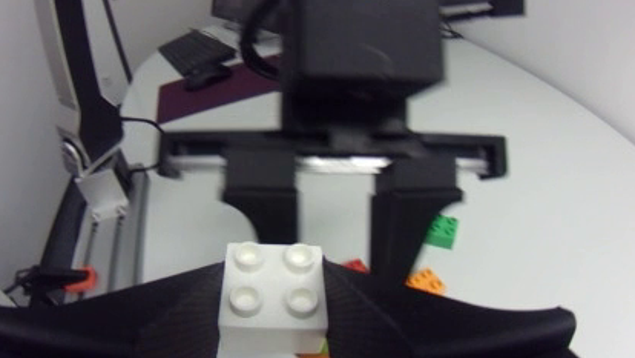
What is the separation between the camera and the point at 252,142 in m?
0.134

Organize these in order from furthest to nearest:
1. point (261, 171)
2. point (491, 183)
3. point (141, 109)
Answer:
point (141, 109), point (491, 183), point (261, 171)

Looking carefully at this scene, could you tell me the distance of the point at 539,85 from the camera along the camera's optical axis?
0.676 metres

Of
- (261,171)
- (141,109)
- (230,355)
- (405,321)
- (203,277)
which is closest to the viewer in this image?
(405,321)

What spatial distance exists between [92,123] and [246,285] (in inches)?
13.74

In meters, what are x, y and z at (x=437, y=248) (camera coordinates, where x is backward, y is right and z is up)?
(-0.370, 0.136, -0.076)

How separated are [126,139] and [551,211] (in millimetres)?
756

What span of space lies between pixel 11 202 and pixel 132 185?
1.519m

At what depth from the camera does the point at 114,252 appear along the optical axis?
34.9 centimetres

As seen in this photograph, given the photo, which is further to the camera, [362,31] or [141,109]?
[141,109]

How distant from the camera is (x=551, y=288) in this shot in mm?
304

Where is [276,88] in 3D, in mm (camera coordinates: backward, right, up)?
(-737, -86, 196)

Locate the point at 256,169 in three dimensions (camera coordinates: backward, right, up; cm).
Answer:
(-13.2, -2.3, 0.4)

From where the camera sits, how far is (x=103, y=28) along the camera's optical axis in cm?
228.9

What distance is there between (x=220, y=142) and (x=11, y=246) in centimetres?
182.5

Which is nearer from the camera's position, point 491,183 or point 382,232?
point 382,232

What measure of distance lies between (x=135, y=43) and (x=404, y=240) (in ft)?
10.161

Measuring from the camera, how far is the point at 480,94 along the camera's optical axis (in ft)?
2.123

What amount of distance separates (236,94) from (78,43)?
0.455 m

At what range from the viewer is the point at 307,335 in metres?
0.099

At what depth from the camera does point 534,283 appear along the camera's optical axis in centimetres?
31.3

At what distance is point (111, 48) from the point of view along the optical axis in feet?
7.943

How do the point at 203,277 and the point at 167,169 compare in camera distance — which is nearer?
the point at 203,277
